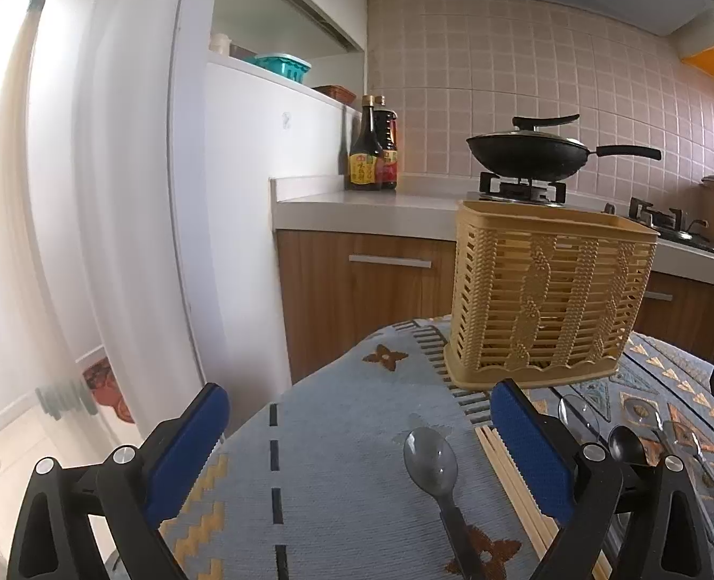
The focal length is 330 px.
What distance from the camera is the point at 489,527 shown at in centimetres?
14.0

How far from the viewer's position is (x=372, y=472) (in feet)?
0.615

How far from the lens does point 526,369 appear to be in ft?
0.812

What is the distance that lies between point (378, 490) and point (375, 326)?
449mm

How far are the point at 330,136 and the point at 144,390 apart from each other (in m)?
0.743

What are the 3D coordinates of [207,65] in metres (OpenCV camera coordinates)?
(-0.215, -0.323, 0.355)

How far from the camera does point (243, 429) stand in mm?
221

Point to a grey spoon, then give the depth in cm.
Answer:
[430,461], 18.4 cm

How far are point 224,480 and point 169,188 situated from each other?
1.139 feet

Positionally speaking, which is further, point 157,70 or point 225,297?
point 225,297

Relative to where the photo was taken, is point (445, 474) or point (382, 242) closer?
point (445, 474)

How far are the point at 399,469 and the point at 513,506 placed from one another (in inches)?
3.07

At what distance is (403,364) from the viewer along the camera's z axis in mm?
298

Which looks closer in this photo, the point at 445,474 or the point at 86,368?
the point at 445,474

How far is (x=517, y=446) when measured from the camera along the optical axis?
8.6 centimetres

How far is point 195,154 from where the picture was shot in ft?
1.229

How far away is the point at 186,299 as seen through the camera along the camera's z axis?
408 millimetres

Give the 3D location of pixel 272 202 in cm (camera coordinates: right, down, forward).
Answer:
(-15.8, -16.3, 58.5)
